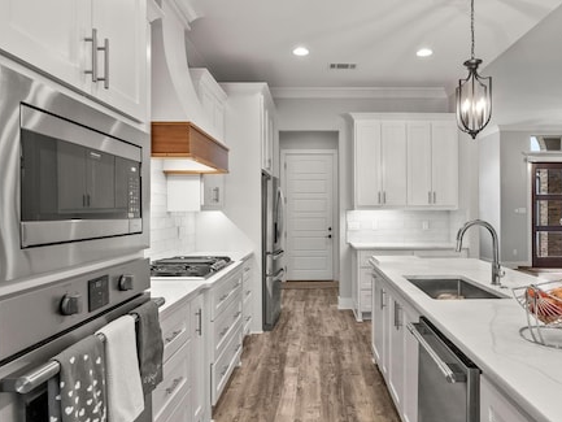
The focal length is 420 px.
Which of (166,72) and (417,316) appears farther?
(166,72)

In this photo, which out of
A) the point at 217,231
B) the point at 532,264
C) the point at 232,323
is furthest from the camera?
the point at 532,264

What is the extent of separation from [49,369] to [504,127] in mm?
9138

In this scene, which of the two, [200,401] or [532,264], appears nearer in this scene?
[200,401]

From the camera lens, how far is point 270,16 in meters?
3.41

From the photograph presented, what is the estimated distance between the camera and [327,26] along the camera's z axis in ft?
11.7

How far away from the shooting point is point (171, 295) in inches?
80.5

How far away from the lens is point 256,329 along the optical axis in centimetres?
435

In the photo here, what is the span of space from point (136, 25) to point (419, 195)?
13.9 ft

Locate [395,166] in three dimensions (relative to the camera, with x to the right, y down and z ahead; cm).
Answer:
(141, -54, 506)

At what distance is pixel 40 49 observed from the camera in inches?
37.6

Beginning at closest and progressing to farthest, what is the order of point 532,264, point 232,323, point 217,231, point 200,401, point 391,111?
point 200,401 → point 232,323 → point 217,231 → point 391,111 → point 532,264

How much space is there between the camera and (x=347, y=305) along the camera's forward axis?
5.31 m

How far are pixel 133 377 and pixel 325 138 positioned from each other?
586 cm

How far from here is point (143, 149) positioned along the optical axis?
4.86 feet

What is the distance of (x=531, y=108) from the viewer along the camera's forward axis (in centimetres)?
671

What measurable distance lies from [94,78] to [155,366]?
2.92 feet

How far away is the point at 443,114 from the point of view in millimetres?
4969

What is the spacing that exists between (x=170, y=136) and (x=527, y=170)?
8.09 m

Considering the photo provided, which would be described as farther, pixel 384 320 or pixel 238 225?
pixel 238 225

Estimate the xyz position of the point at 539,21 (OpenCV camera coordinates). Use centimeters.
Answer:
(214, -157, 332)

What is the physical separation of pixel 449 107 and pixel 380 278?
332 centimetres

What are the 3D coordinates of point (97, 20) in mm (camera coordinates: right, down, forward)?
(-486, -513, 1194)
